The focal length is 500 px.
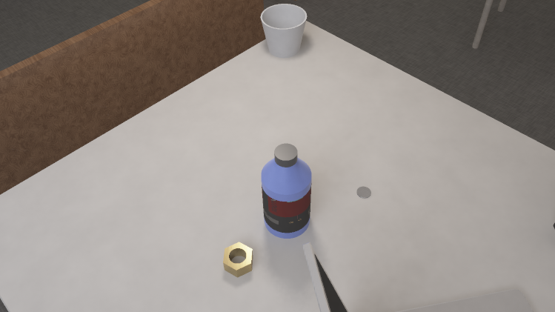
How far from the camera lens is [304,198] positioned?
67.9cm

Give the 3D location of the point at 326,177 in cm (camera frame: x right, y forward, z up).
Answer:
(7.8, 81.1, -3.4)

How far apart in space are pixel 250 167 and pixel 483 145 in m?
0.389

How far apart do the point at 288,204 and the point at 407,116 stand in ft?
1.116

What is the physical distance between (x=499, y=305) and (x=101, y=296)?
52.0cm

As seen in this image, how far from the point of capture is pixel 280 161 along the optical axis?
641mm

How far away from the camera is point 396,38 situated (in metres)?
2.530

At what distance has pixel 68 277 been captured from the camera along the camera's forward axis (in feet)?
2.296

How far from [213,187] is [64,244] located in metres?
0.235

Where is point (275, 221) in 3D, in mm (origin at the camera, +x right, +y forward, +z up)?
(-3, 711, -93)

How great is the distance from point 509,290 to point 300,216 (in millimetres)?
285

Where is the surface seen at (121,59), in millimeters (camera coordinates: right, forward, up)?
(-314, 1000, 193)

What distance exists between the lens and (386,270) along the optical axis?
2.292 feet

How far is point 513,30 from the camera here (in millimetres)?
2550

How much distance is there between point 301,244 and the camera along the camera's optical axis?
72.9 centimetres

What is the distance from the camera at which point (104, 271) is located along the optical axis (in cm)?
70.5

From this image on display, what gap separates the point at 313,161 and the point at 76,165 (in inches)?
15.66

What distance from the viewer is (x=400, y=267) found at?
70.1cm
